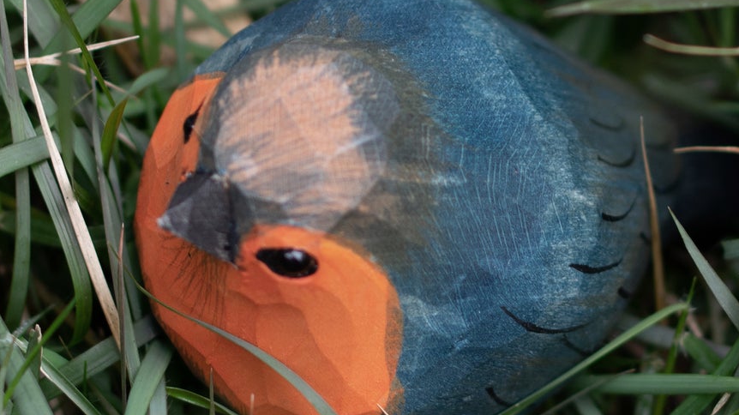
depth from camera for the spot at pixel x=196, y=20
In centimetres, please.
27.3 cm

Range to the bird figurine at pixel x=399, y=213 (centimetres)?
20.2 cm

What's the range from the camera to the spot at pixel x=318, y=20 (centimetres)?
21.6 cm

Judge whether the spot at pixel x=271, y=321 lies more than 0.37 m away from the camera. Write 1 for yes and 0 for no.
0

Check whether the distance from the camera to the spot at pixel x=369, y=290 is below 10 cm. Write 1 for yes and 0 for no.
0

